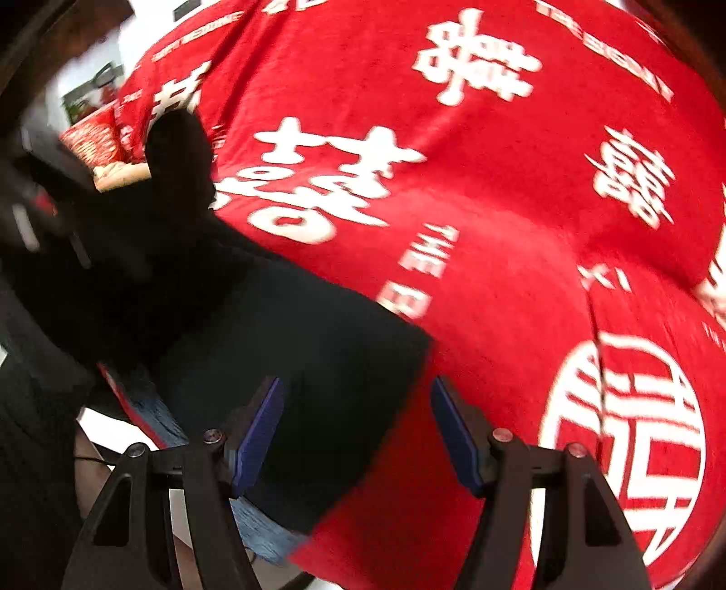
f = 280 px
1. Between the surface at <527, 127> and the surface at <362, 159>, which is further from where the shot was taken?
the surface at <362, 159>
2. Tell me how far into the scene the surface at <332, 184> sits, measured from the camera. No need to be exact.
~395 millimeters
3. Depth reading at the surface at <542, 400>? No need to be exact.
~170 millimeters
4. Which sits closer to the camera, the surface at <365, 250> or the surface at <222, 144>, in this frame?
the surface at <365, 250>
5. Range to the surface at <325, 175>? No need to be exact.
~425 millimeters
